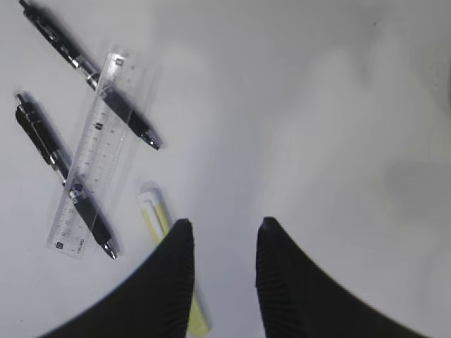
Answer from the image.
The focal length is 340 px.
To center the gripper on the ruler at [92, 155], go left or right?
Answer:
Left.
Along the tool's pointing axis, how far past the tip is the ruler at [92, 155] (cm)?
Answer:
14.6 cm.
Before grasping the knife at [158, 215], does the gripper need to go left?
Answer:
Yep.
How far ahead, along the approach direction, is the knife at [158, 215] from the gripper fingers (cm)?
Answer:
12.6 cm.
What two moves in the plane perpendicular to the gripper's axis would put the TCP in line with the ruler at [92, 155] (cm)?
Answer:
9.8 cm to the left; 3.8 cm down.
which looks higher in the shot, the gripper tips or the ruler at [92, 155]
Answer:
The ruler at [92, 155].
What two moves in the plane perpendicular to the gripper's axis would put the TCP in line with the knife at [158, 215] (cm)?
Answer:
4.8 cm to the left; 7.9 cm down.
